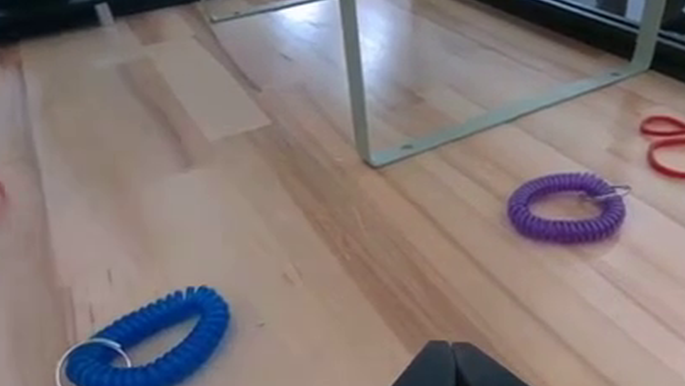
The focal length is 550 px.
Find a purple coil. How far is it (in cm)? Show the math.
Pixel: (555, 231)
Opposite edges: (508, 208), (624, 208)
Size in the image = 624 − 508 = 116 px
Physical size ≈ 5.3 cm
Depth = focal length × physical size ÷ size in the image = 550 × 5.3 ÷ 116 = 25.1 cm
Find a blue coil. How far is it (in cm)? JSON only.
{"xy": [124, 385], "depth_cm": 18.8}
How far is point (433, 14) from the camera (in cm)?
49.4
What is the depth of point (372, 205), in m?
0.276
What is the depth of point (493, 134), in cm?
32.4
